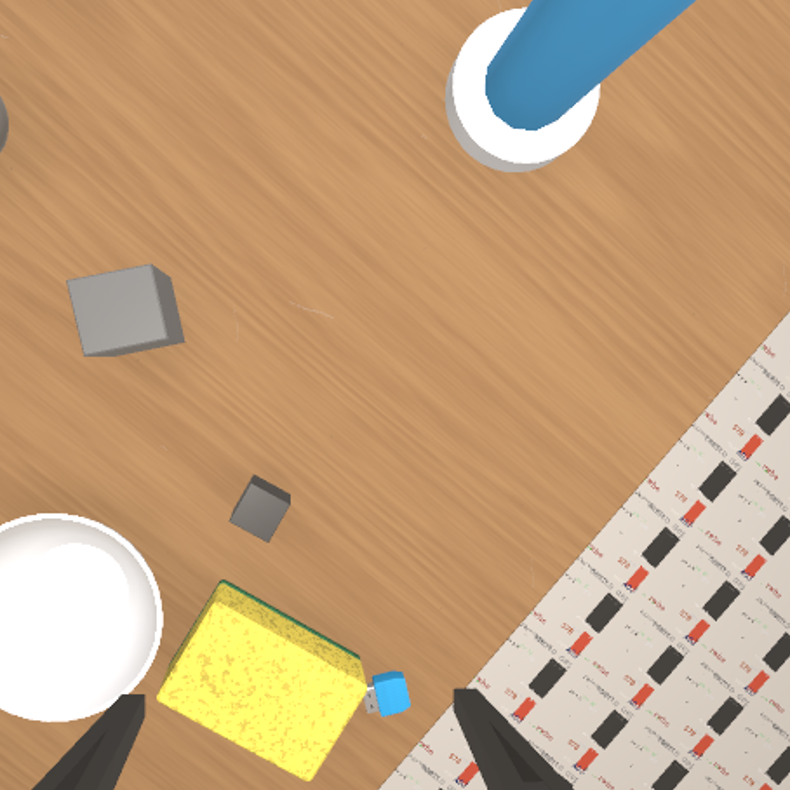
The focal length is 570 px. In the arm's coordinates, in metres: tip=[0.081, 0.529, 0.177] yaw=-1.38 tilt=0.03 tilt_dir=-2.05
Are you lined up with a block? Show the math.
Block: pixel (260, 508)
Going straight down, the gripper lands at: (290, 468)
Offset right in the picture ≈ -0.019 m
Offset up in the picture ≈ -0.019 m
Picture right, in the arm's axes = (cos(yaw), sin(yaw)) = (cos(-1.38), sin(-1.38)) = (0.190, -0.982)
Picture up, in the arm's axes = (-sin(yaw), cos(yaw)) = (0.982, 0.190)
Move = offset right × picture right + offset up × picture up = -0.019 × (0.190, -0.982) + (-0.019) × (0.982, 0.190) = (-0.022, 0.015) m
Target = tip + move = (0.081, 0.529) + (-0.022, 0.015) = (0.059, 0.544) m
Distance to move = √((-0.022)² + 0.015²) = 0.027 m
Lined up (within 0.02 m)? 0.027 ≥ 0.02, so no
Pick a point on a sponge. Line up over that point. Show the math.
Sponge: pixel (263, 681)
Going straight down, the gripper lands at: (290, 468)
Offset right in the picture ≈ -0.017 m
Offset up in the picture ≈ -0.119 m
Picture right, in the arm's axes = (cos(yaw), sin(yaw)) = (cos(-1.38), sin(-1.38)) = (0.190, -0.982)
Picture up, in the arm's axes = (-sin(yaw), cos(yaw)) = (0.982, 0.190)
Move = offset right × picture right + offset up × picture up = -0.017 × (0.190, -0.982) + (-0.119) × (0.982, 0.190) = (-0.120, -0.006) m
Target = tip + move = (0.081, 0.529) + (-0.120, -0.006) = (-0.039, 0.523) m
Distance to move = √((-0.120)² + (-0.006)²) = 0.120 m
Lined up before the move (within 0.02 m)? 0.120 ≥ 0.02, so no
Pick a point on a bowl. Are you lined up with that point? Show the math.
Bowl: pixel (53, 616)
Going straight down, the gripper lands at: (290, 468)
Offset right in the picture ≈ -0.150 m
Offset up in the picture ≈ -0.093 m
Picture right, in the arm's axes = (cos(yaw), sin(yaw)) = (cos(-1.38), sin(-1.38)) = (0.190, -0.982)
Picture up, in the arm's axes = (-sin(yaw), cos(yaw)) = (0.982, 0.190)
Move = offset right × picture right + offset up × picture up = -0.150 × (0.190, -0.982) + (-0.093) × (0.982, 0.190) = (-0.120, 0.130) m
Target = tip + move = (0.081, 0.529) + (-0.120, 0.130) = (-0.039, 0.659) m
Distance to move = √((-0.120)² + 0.130²) = 0.177 m
Lined up (within 0.02 m)? 0.177 ≥ 0.02, so no
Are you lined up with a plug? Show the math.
Plug: pixel (387, 693)
Going straight down, the gripper lands at: (290, 468)
Offset right in the picture ≈ 0.062 m
Offset up in the picture ≈ -0.145 m
Picture right, in the arm's axes = (cos(yaw), sin(yaw)) = (cos(-1.38), sin(-1.38)) = (0.190, -0.982)
Picture up, in the arm's axes = (-sin(yaw), cos(yaw)) = (0.982, 0.190)
Move = offset right × picture right + offset up × picture up = 0.062 × (0.190, -0.982) + (-0.145) × (0.982, 0.190) = (-0.131, -0.088) m
Target = tip + move = (0.081, 0.529) + (-0.131, -0.088) = (-0.050, 0.441) m
Distance to move = √((-0.131)² + (-0.088)²) = 0.158 m
Lined up (within 0.02 m)? 0.158 ≥ 0.02, so no
